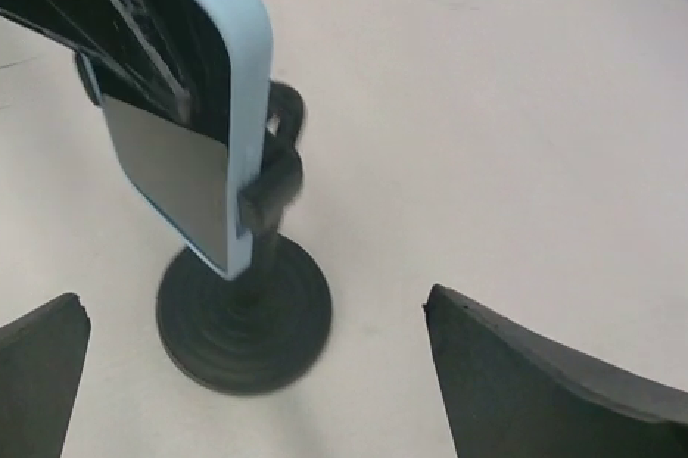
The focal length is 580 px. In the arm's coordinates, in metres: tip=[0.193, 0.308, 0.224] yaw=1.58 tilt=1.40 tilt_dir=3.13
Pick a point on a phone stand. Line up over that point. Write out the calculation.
Phone stand: pixel (246, 335)
Spot straight below the gripper: (231, 446)
Error right in the picture ≈ 0.008 m
Error up in the picture ≈ 0.063 m
Picture right, in the arm's axes = (cos(yaw), sin(yaw)) = (cos(1.58), sin(1.58)) = (-0.009, 1.000)
Picture up, in the arm's axes = (-sin(yaw), cos(yaw)) = (-1.000, -0.009)
Move = error right × picture right + error up × picture up = 0.008 × (-0.009, 1.000) + 0.063 × (-1.000, -0.009) = (-0.063, 0.007) m
New position = tip + move = (0.193, 0.308) + (-0.063, 0.007) = (0.130, 0.315) m
Length of the move = √((-0.063)² + 0.007²) = 0.063 m
Lined up to begin with (within 0.02 m)? 0.063 ≥ 0.02, so no
